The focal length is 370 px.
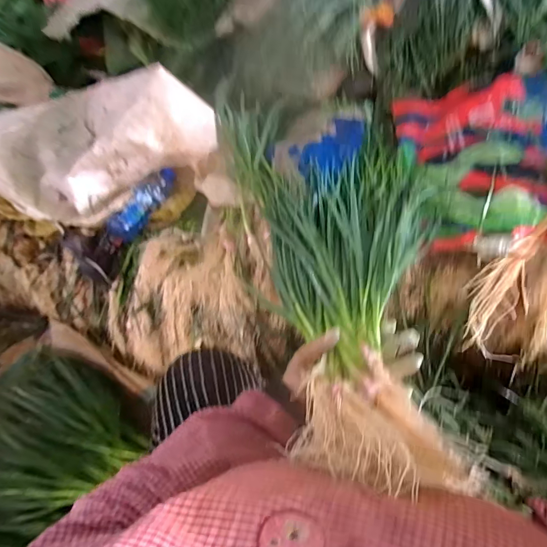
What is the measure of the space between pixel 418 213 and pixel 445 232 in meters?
0.057

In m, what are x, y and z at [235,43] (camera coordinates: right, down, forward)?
(-0.102, -0.643, 1.078)

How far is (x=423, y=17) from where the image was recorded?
38.51 inches

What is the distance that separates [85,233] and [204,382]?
23.96 inches

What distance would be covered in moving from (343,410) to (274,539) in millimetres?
124

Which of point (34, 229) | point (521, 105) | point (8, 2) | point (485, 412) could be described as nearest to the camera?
point (485, 412)

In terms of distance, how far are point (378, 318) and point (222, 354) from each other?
14.21 inches

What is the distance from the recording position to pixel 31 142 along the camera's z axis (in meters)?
1.077

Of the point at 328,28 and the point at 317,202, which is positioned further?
the point at 328,28

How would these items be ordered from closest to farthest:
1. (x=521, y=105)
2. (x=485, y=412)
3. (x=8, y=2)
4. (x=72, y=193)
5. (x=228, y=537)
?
1. (x=228, y=537)
2. (x=485, y=412)
3. (x=521, y=105)
4. (x=72, y=193)
5. (x=8, y=2)

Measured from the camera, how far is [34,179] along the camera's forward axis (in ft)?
3.484

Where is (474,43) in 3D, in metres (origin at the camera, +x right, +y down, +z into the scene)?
(0.505, -0.577, 0.935)

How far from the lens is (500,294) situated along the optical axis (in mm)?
375

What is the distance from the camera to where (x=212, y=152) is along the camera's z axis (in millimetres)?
895

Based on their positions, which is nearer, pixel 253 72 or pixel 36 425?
pixel 36 425

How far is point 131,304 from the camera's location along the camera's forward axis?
0.861m

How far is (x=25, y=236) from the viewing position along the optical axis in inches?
43.21

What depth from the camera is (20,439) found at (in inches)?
33.95

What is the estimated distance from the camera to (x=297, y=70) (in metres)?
1.034

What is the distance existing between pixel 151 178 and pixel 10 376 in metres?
0.743

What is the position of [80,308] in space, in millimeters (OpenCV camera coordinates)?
(-489, 92, 974)

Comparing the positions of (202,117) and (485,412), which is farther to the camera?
(202,117)

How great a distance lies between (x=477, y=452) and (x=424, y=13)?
1.052m
